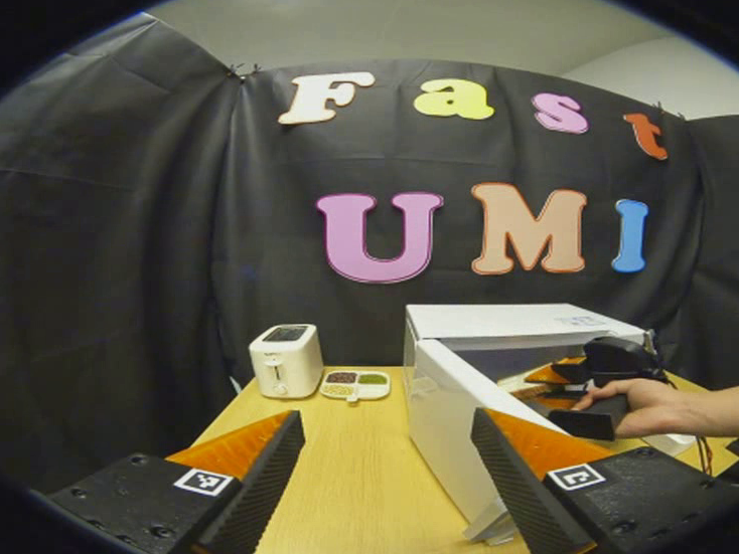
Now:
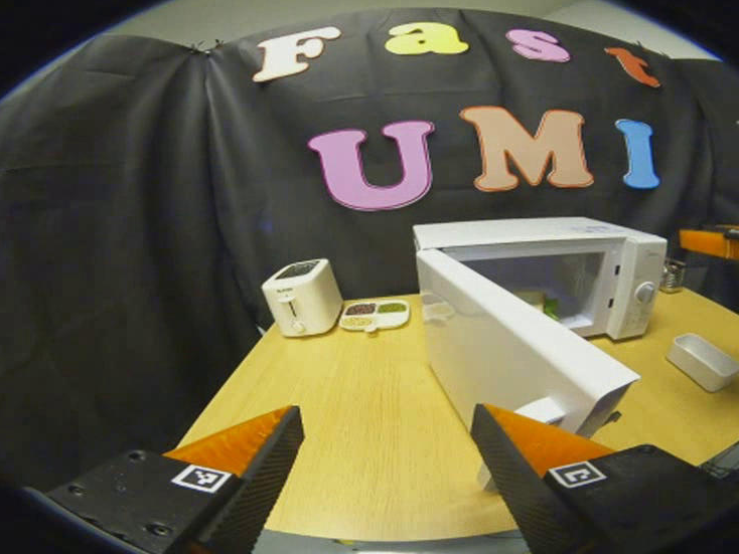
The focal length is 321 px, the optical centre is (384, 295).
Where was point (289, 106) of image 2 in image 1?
[307, 158]
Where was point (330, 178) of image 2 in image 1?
[331, 243]
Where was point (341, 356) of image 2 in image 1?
[322, 421]
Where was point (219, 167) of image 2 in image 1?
[225, 211]
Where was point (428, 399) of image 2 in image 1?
[408, 475]
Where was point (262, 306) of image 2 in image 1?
[241, 361]
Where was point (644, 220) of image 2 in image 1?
[623, 304]
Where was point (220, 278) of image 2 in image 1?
[204, 326]
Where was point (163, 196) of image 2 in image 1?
[165, 232]
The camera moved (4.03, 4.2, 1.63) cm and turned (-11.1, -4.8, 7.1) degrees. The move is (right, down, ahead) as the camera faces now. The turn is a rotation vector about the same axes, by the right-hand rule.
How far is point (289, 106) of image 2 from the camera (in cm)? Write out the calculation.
Match in image 1: (307, 158)
Lens distortion: too large to triangulate
Depth by eye ≈ 65.7 cm
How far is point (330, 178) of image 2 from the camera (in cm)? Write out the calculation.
Match in image 1: (331, 243)
Lens distortion: too large to triangulate
Depth by eye ≈ 73.8 cm
